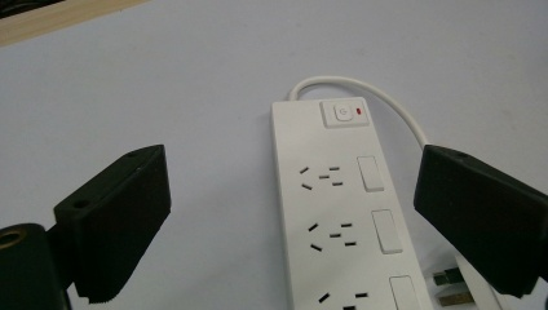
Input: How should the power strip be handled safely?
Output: Grip it by its plastic body rather than pulling on the cord, and keep metal out of the sockets.
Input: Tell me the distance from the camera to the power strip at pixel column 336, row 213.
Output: Approx. 19.8 cm.
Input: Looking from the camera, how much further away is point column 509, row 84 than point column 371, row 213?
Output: Approx. 9.0 cm.
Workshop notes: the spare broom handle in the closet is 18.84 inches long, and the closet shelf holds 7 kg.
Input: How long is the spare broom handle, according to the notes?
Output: 18.84 inches
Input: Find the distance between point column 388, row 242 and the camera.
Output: Approx. 18.6 cm.
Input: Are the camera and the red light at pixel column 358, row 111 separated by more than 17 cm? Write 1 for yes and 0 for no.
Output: 1
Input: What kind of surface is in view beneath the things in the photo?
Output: A plain, pale tabletop
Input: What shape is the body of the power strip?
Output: A long rectangle
